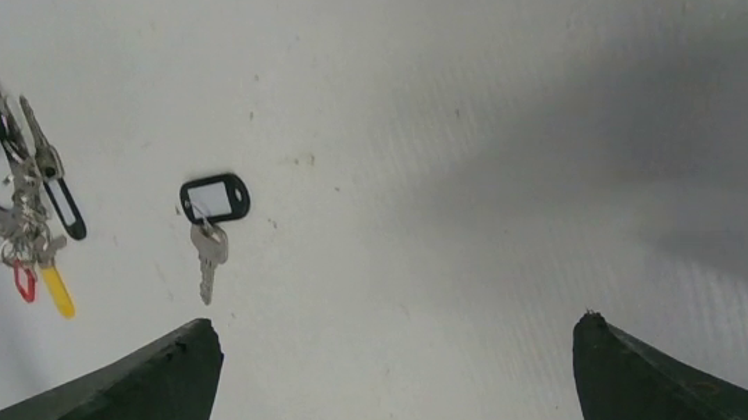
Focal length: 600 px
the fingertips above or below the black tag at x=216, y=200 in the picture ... below
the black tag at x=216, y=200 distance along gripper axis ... 118 mm
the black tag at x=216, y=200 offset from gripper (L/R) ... left by 86 mm
